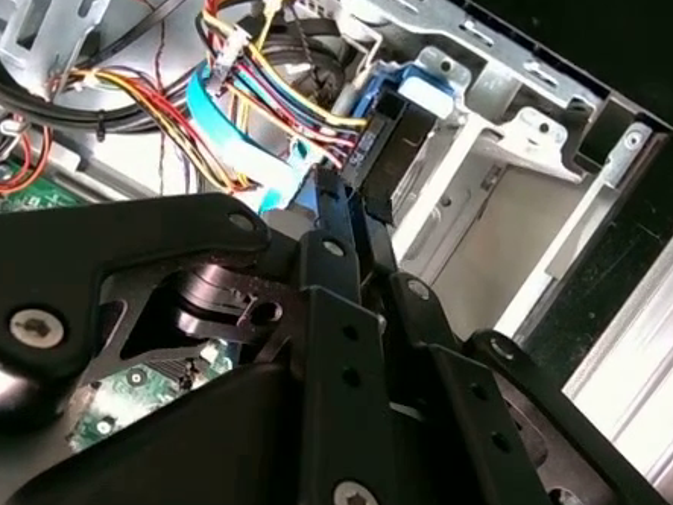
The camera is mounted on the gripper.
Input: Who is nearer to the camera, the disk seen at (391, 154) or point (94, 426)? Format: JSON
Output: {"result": "disk seen at (391, 154)"}
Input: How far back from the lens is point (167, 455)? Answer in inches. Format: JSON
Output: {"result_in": 2.6}
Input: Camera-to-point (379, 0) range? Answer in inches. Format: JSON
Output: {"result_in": 6.7}
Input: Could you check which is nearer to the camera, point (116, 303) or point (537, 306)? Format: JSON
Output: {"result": "point (116, 303)"}
